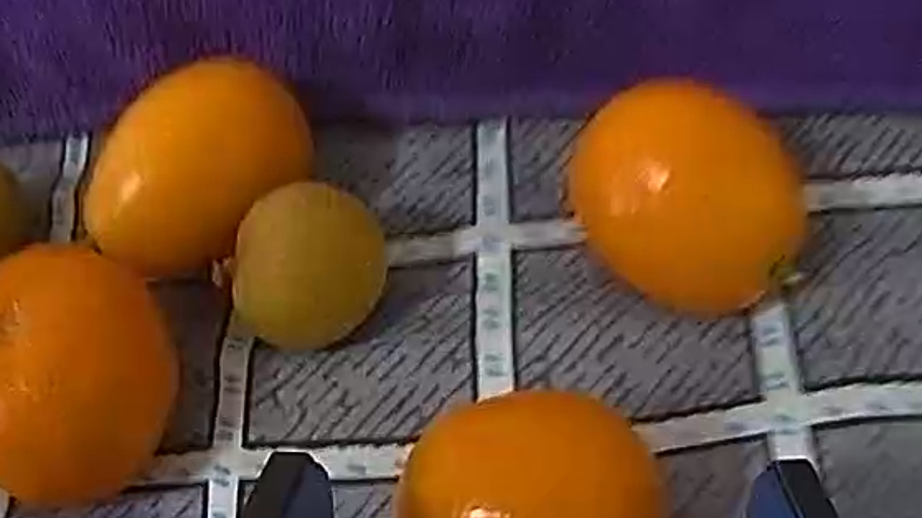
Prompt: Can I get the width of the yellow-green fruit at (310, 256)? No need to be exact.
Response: Probably around 2 centimeters.

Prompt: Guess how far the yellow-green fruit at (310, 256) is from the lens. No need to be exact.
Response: About 15 centimeters from the camera.

